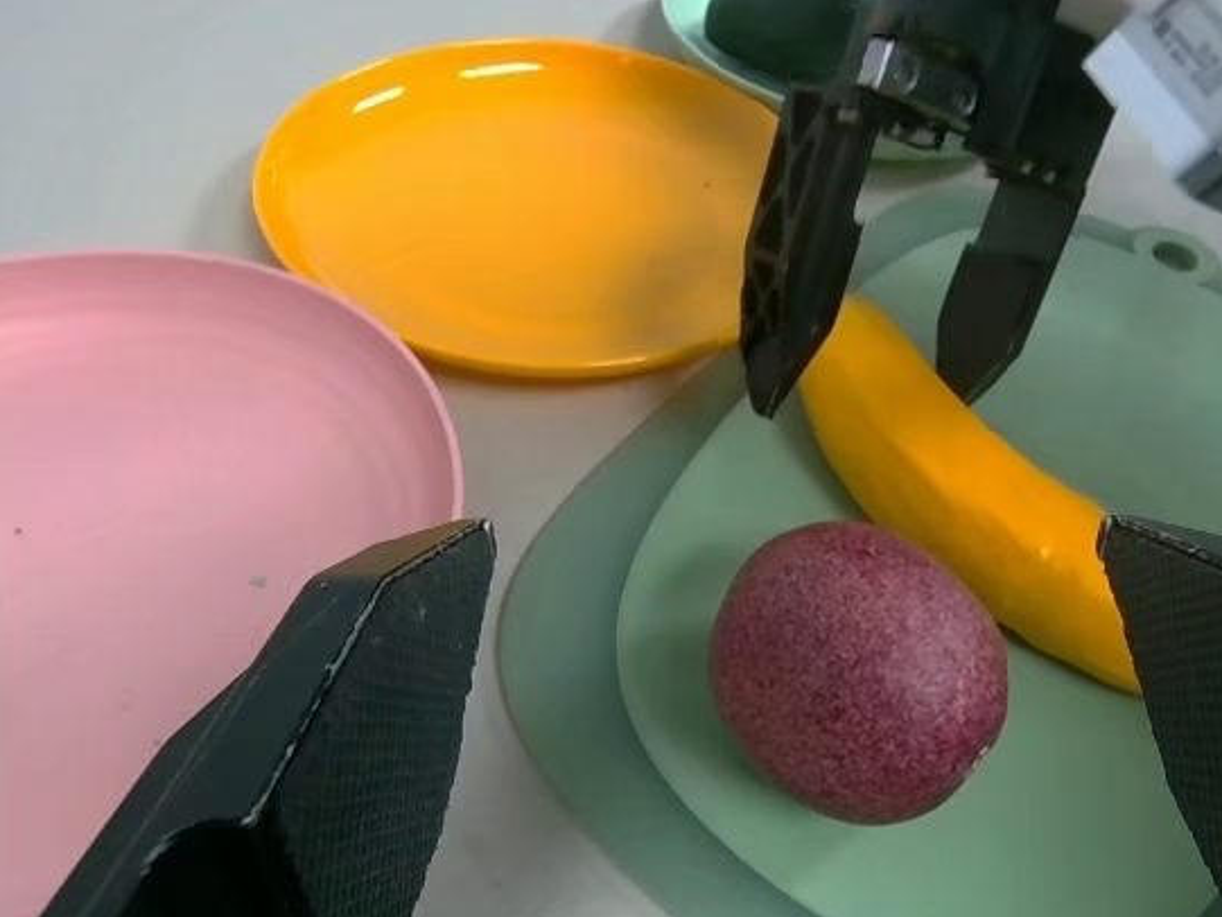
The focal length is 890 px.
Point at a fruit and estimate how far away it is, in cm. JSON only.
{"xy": [857, 660], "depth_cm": 15.8}
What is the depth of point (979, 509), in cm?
20.9
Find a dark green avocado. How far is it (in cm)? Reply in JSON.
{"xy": [787, 16], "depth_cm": 37.7}
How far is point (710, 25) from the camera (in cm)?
39.3
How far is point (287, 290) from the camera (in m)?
0.250
